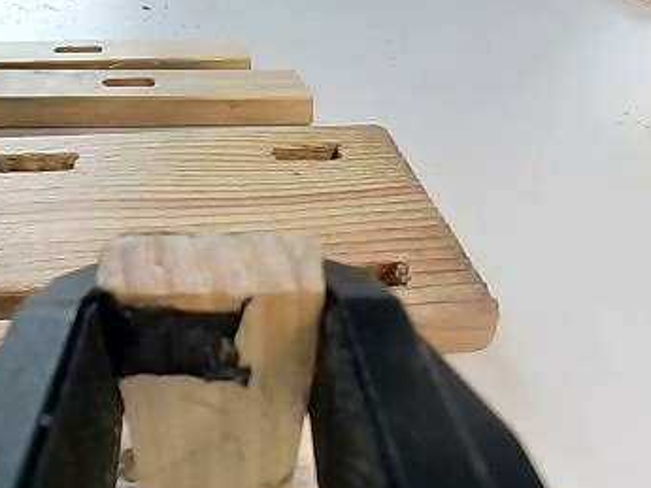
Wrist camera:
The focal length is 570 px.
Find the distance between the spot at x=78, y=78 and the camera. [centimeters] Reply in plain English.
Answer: Looking through the camera, the spot at x=78, y=78 is about 31.5 centimeters away.
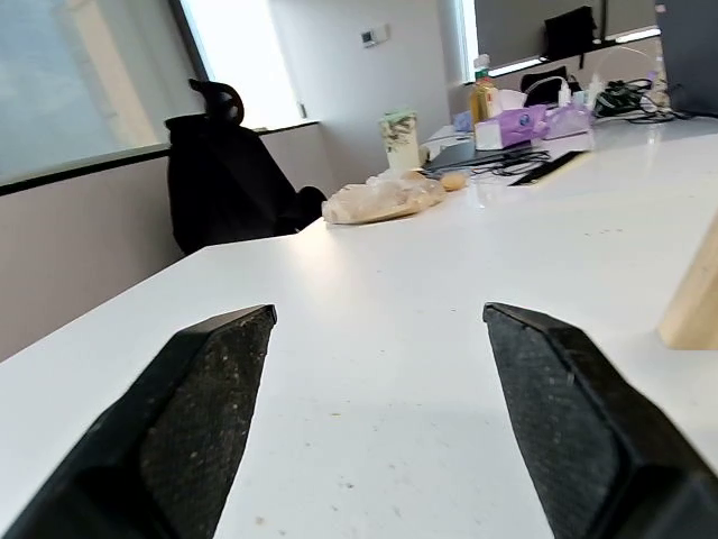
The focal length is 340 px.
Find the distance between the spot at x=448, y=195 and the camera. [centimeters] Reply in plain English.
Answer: Looking through the camera, the spot at x=448, y=195 is about 56.4 centimeters away.
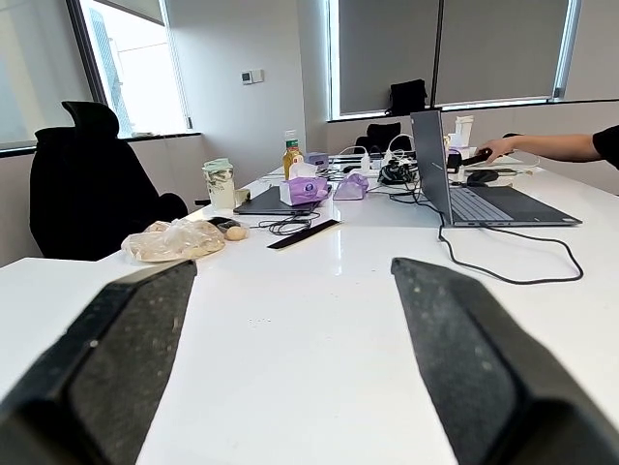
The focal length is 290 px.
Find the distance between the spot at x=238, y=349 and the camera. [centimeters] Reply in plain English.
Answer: Looking through the camera, the spot at x=238, y=349 is about 34.0 centimeters away.
